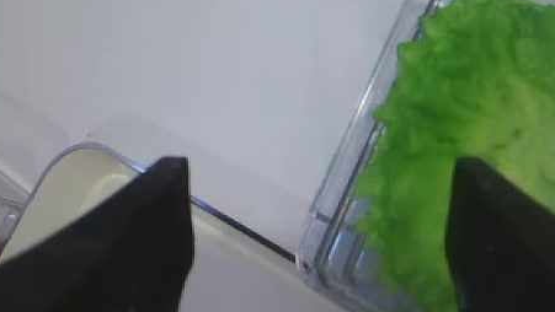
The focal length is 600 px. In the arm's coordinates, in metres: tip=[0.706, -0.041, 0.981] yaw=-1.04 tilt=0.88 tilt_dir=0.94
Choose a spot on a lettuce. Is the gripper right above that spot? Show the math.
Lettuce: pixel (540, 111)
Going straight down, the gripper lands at: (432, 251)
Gap right in the image ≈ 0.038 m
Gap up in the image ≈ 0.049 m
Image right, in the arm's axes = (cos(yaw), sin(yaw)) = (cos(-1.04), sin(-1.04)) = (0.506, -0.862)
Image up, in the arm's axes = (-sin(yaw), cos(yaw)) = (0.862, 0.506)
Move = gap right × image right + gap up × image up = 0.038 × (0.506, -0.862) + 0.049 × (0.862, 0.506) = (0.061, -0.008) m
New position = tip + move = (0.706, -0.041) + (0.061, -0.008) = (0.767, -0.049) m
Length of the move = √(0.061² + (-0.008)²) = 0.062 m
Lined up (within 0.02 m)? 0.062 ≥ 0.02, so no
